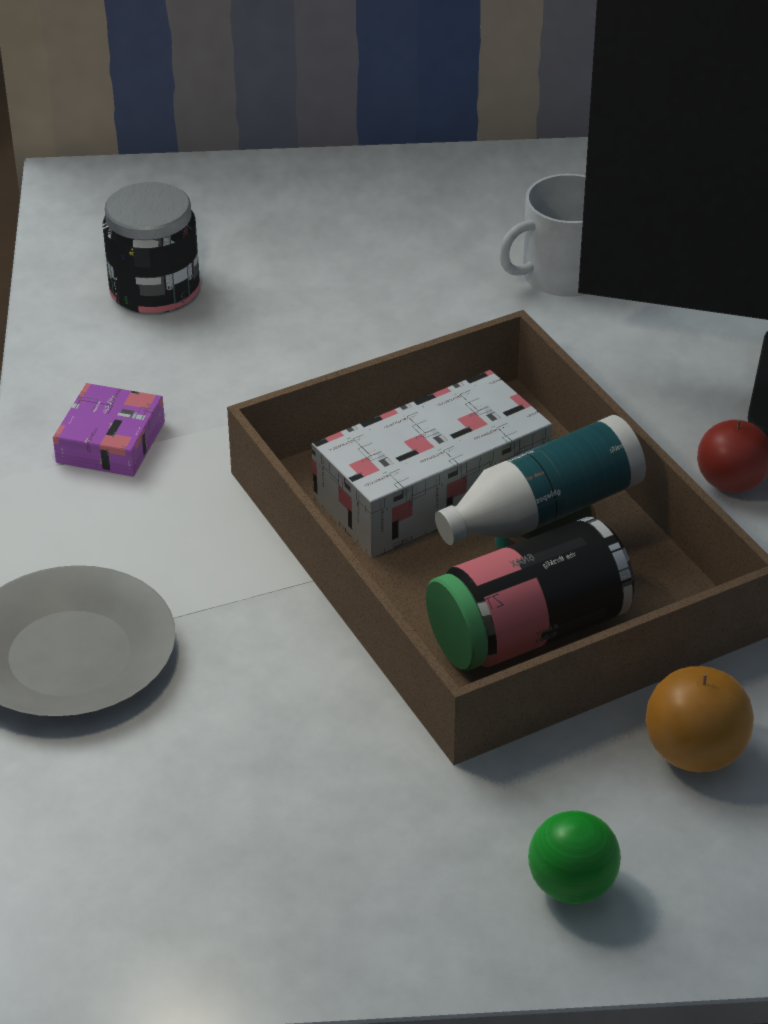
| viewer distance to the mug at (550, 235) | 7.1 ft |
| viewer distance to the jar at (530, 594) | 5.8 ft |
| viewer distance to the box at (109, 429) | 6.5 ft |
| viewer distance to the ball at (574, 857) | 5.2 ft |
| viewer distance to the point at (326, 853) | 5.4 ft |
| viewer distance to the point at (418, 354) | 6.6 ft |
